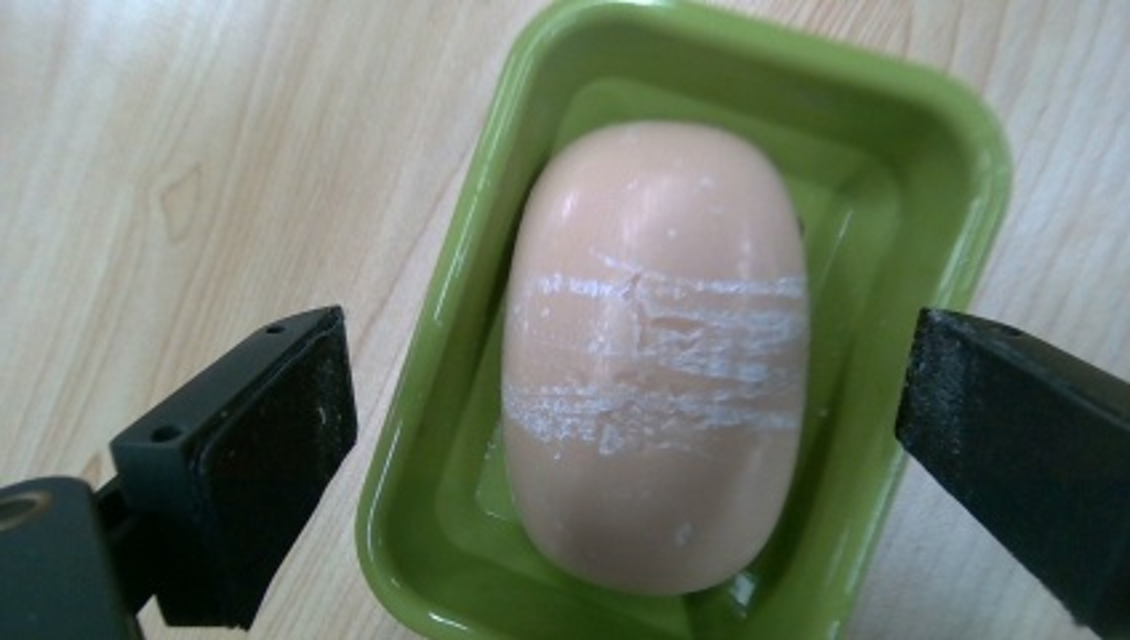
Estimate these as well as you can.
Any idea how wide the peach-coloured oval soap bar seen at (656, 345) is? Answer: 55 mm
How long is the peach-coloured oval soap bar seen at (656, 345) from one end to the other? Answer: 89 mm
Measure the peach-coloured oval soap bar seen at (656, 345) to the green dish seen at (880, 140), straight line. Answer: 60 mm
